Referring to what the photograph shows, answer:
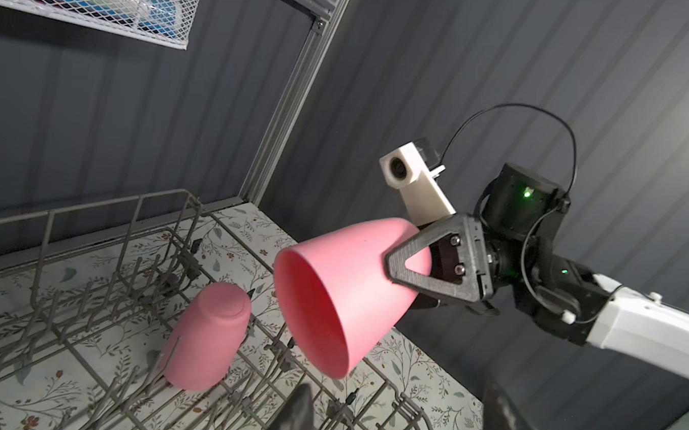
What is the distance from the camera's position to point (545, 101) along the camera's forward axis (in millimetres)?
570

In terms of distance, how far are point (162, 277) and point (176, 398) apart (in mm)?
158

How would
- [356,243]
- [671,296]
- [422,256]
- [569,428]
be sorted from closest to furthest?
[356,243] < [422,256] < [671,296] < [569,428]

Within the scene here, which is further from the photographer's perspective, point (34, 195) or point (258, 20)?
point (258, 20)

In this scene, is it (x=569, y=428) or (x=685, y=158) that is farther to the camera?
(x=569, y=428)

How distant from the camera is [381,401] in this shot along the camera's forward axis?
0.60 meters

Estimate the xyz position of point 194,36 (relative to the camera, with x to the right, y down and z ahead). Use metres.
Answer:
(-0.218, -0.250, 0.545)

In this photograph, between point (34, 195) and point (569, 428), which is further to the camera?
point (569, 428)

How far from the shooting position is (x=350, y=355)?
21.4cm

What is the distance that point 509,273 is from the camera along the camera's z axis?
327 millimetres

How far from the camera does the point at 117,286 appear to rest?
55.8 centimetres

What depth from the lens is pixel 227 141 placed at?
751 millimetres

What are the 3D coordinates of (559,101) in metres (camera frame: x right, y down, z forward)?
(0.388, -0.192, 0.559)

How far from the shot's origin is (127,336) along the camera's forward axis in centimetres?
50.6

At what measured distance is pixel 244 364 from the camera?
0.55 m

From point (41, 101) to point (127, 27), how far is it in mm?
203

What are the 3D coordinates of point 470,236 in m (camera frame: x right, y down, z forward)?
(0.101, 0.016, 0.260)

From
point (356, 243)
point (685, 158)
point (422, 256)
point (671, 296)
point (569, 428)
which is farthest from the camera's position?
point (569, 428)

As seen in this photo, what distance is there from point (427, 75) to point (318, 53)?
9.55 inches

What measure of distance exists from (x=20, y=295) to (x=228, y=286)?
26.2 cm

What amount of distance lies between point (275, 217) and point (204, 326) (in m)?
0.53

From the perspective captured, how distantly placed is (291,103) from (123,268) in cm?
43.9

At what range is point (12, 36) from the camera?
0.40 m
